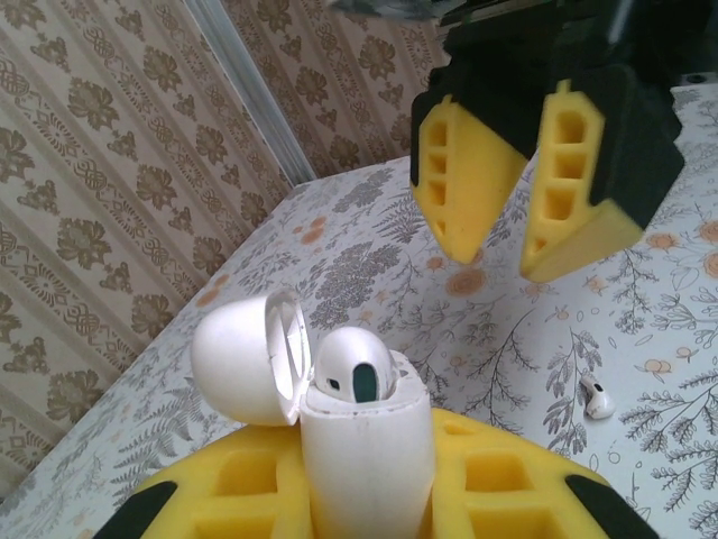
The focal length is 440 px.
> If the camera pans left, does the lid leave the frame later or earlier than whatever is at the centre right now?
later
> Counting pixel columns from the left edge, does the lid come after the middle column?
no
